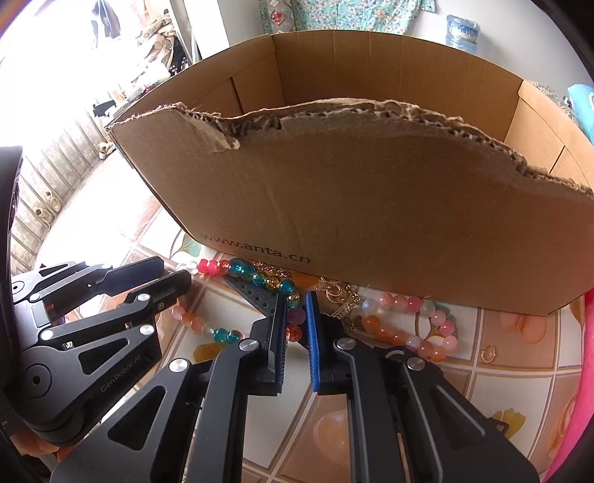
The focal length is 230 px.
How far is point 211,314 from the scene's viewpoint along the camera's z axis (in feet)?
0.470

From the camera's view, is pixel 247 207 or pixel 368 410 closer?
pixel 368 410

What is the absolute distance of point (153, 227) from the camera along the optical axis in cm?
19.3

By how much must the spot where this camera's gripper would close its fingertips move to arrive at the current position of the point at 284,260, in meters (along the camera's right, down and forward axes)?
(-0.007, -0.027, 0.012)

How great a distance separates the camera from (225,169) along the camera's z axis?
8.3cm

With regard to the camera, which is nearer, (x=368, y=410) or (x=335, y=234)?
(x=368, y=410)

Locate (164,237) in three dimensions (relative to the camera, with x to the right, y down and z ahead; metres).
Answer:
(-0.118, -0.007, 0.184)

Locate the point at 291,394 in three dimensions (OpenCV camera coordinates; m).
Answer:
(-0.002, 0.085, 0.112)

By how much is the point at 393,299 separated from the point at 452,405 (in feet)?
0.292

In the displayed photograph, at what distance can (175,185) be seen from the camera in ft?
0.340

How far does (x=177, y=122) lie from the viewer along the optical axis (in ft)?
0.214

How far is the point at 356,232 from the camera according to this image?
0.308 ft

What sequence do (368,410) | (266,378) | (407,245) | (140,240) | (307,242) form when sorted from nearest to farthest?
(368,410) → (266,378) → (407,245) → (307,242) → (140,240)

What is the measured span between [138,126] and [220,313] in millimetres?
122

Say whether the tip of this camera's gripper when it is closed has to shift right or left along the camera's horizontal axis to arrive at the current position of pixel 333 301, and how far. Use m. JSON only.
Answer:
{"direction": "right", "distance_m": 0.023}

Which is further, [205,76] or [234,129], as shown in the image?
[205,76]

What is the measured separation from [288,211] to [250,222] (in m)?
0.027

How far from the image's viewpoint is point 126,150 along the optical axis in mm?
89

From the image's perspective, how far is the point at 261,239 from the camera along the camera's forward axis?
0.416ft

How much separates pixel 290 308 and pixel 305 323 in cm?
1.3

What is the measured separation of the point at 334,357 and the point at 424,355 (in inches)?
2.85

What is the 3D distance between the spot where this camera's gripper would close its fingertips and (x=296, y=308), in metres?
0.004

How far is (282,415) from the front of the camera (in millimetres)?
105

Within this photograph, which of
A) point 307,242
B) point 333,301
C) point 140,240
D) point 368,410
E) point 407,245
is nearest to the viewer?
point 368,410

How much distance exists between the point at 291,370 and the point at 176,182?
120 millimetres

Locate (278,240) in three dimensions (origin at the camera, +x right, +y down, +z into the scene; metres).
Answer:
(-0.008, -0.003, 0.121)

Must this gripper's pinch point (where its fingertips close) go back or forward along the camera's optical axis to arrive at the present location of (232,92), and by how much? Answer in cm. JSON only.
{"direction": "forward", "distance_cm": 2.9}
